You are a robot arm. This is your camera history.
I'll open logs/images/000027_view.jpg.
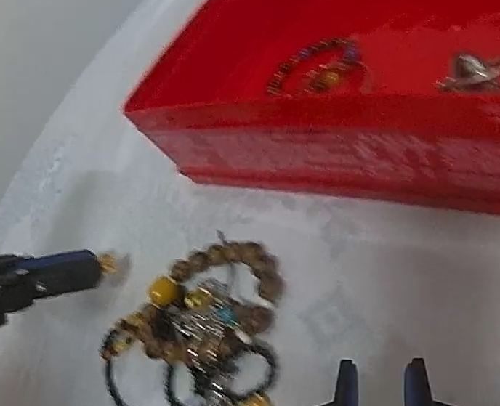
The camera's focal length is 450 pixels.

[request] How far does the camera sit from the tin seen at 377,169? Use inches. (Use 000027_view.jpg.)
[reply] 7
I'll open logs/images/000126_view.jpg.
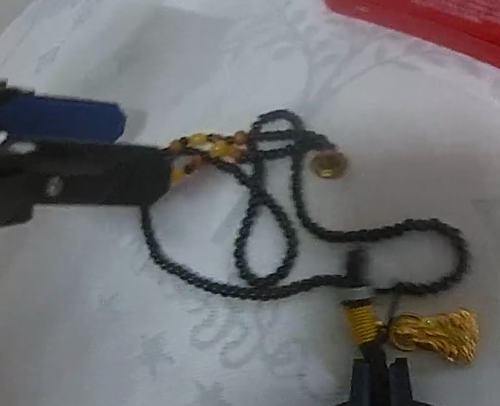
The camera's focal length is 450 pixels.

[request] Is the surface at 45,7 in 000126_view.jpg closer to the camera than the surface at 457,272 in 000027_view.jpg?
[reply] no
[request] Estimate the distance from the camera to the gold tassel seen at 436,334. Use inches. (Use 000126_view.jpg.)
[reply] 4
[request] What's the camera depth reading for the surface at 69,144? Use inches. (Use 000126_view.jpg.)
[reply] 5
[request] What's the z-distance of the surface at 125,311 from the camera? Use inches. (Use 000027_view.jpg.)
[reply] 10
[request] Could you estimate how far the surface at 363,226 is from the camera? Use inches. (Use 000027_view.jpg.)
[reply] 8
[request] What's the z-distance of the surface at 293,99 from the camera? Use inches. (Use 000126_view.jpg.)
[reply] 7
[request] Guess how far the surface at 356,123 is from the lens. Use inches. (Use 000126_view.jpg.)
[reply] 6
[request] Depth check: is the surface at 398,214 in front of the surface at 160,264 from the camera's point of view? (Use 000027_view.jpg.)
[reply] yes
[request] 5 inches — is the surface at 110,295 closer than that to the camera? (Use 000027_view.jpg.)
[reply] no
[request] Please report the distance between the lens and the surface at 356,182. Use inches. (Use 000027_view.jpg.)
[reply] 7
